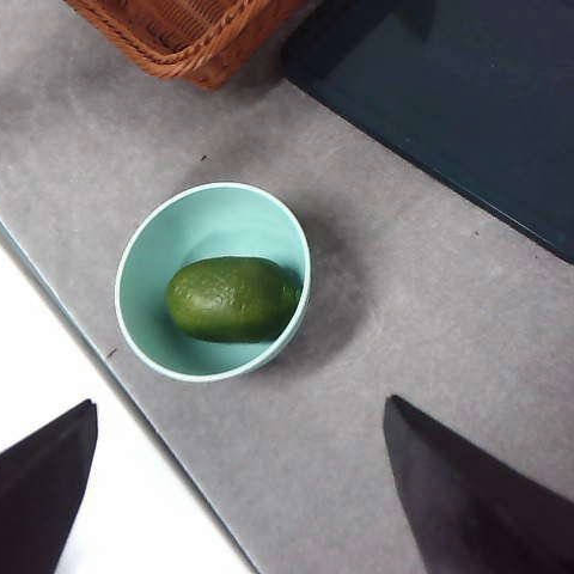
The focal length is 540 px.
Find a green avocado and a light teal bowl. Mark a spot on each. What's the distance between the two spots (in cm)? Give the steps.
Green avocado: pixel (224, 299), depth ≈ 30.5 cm
Light teal bowl: pixel (215, 220), depth ≈ 35.2 cm
Difference in the image plane ≈ 5.1 cm
Depth difference = 35.2 − 30.5 = 4.7 cm
Straight-line distance = √(difference in the image plane² + depth difference²) = √(5.1² + 4.7²) = 6.9 cm
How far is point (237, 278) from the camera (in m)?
0.307
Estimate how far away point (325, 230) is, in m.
0.356
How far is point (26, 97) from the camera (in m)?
0.493
